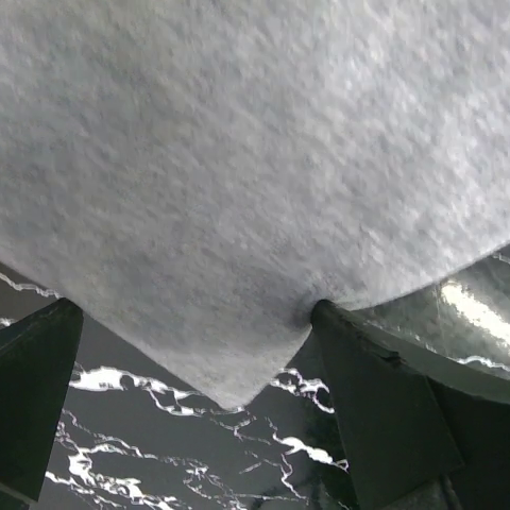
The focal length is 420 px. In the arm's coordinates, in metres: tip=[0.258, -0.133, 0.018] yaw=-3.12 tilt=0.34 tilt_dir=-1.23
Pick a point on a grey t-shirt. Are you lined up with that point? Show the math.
Grey t-shirt: at (200, 167)
Spot straight below the gripper: (198, 311)
Offset right in the picture ≈ 0.001 m
Offset up in the picture ≈ 0.054 m
Picture right, in the arm's axes = (cos(yaw), sin(yaw)) = (cos(-3.12), sin(-3.12)) = (-1.000, -0.022)
Picture up, in the arm's axes = (-sin(yaw), cos(yaw)) = (0.022, -1.000)
Move = offset right × picture right + offset up × picture up = 0.001 × (-1.000, -0.022) + 0.054 × (0.022, -1.000) = (0.000, -0.054) m
New position = tip + move = (0.258, -0.133) + (0.000, -0.054) = (0.258, -0.187) m
Length of the move = √(0.000² + (-0.054)²) = 0.054 m
Lined up (within 0.02 m)? 0.054 ≥ 0.02, so no
